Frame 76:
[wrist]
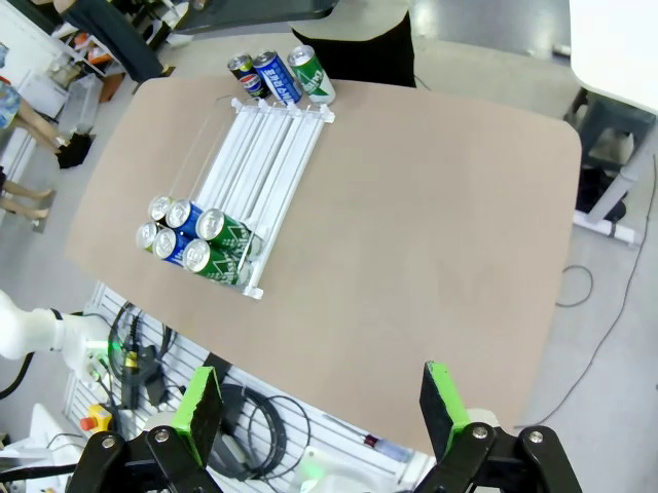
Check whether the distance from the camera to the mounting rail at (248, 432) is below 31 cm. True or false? false
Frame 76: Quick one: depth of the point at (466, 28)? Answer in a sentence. It's roughly 169.4 cm from the lens.
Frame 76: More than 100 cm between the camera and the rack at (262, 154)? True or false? false
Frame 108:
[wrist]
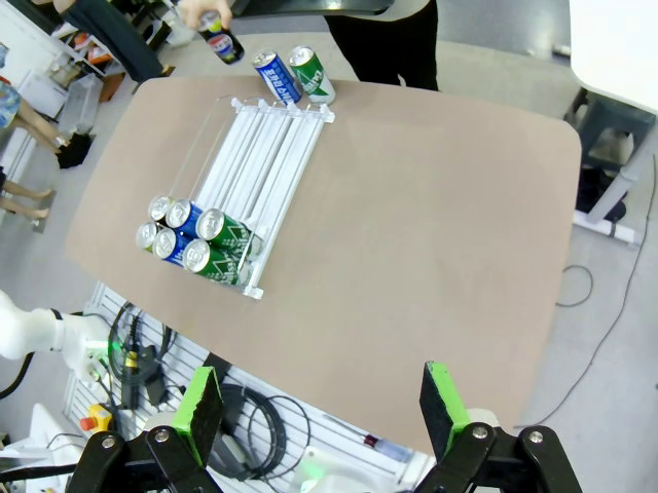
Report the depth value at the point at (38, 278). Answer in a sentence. Its depth is about 237.4 cm.
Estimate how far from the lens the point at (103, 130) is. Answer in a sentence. The point at (103, 130) sits about 251.1 cm away.
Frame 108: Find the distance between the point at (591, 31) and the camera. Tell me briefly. About 57.6 cm.
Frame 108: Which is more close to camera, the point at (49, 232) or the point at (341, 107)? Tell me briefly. Going with the point at (341, 107).
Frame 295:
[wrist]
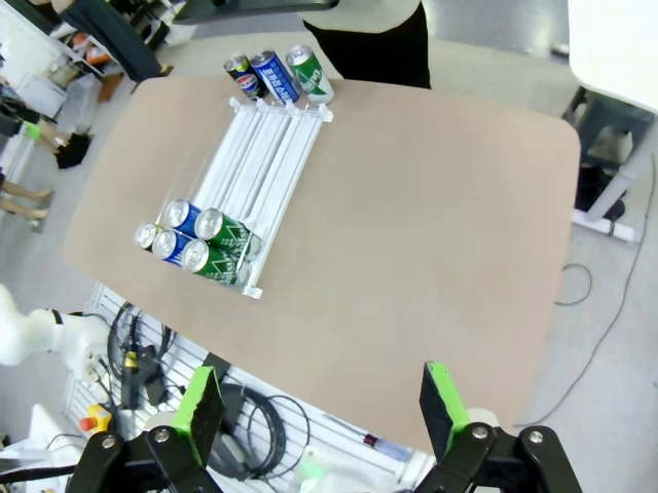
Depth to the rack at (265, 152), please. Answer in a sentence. That's 71.8 cm.
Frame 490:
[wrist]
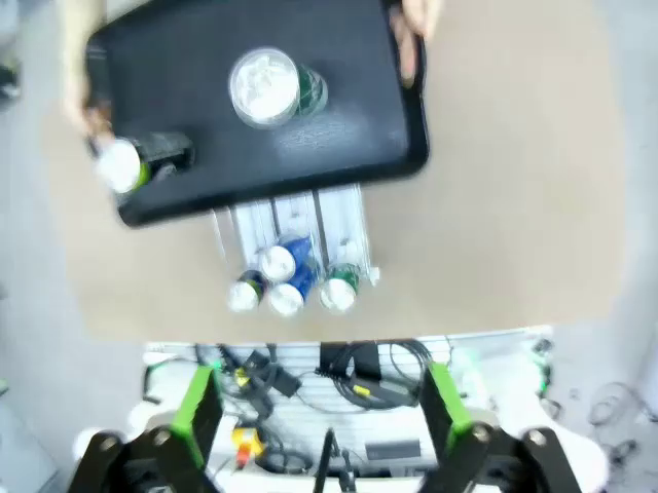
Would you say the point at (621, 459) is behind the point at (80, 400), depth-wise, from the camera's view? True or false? false
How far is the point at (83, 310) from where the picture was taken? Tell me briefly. About 79.0 cm.
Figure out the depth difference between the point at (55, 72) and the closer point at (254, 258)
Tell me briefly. 82.6 cm more distance.
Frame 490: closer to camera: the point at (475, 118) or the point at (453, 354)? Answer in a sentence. It looks like the point at (475, 118) is nearer.
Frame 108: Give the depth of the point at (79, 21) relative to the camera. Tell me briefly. 162.3 cm.
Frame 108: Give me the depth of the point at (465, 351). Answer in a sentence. The camera is 51.2 cm from the point at (465, 351).
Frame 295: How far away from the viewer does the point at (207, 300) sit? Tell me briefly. 68.2 cm.
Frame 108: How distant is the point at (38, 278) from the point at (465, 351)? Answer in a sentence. It comes to 316.1 cm.
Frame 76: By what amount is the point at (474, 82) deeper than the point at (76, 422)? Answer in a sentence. That's about 69.0 cm.
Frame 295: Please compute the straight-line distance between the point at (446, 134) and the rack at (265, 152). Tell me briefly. Somewhere around 34.9 cm.
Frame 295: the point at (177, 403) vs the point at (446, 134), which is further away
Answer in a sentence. The point at (177, 403) is further away.
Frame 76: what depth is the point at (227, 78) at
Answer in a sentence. It's 83.8 cm away.
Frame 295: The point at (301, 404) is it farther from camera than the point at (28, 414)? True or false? false
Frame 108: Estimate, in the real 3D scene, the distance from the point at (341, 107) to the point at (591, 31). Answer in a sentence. I'd say 61.2 cm.
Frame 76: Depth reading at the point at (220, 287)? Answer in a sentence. The camera is 68.0 cm from the point at (220, 287).
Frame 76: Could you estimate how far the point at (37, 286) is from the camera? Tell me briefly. Close to 235.4 cm.
